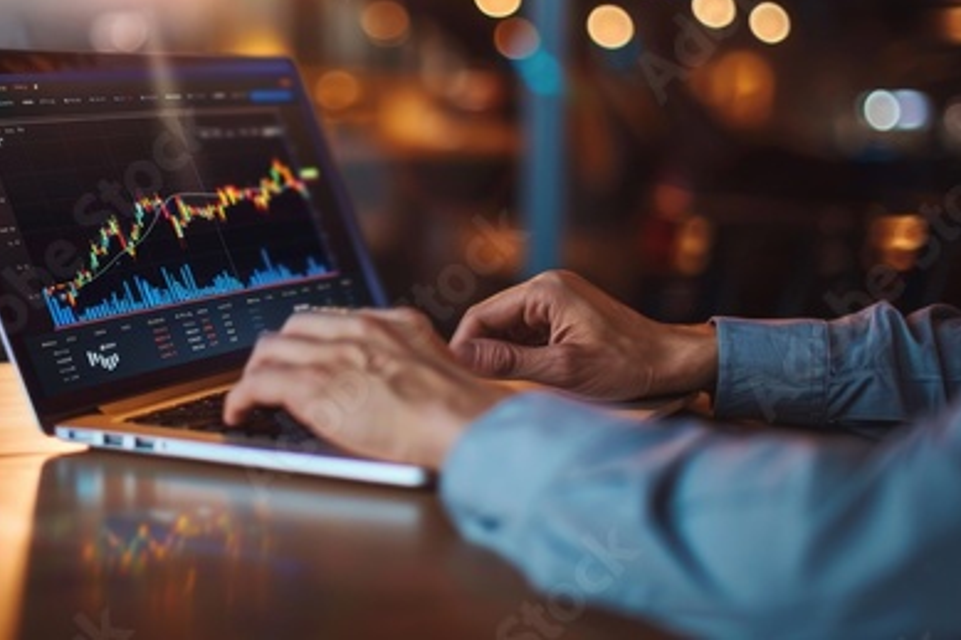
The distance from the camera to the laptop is 5.1 ft.
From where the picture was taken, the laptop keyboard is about 4.6 ft away.
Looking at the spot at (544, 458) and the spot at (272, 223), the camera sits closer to the spot at (544, 458).
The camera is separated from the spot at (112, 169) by 5.1 ft.
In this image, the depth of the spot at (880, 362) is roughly 5.0 ft.
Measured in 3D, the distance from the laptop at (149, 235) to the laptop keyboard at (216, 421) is 0.7 ft.
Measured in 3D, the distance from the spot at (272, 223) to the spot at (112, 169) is 0.5 ft.
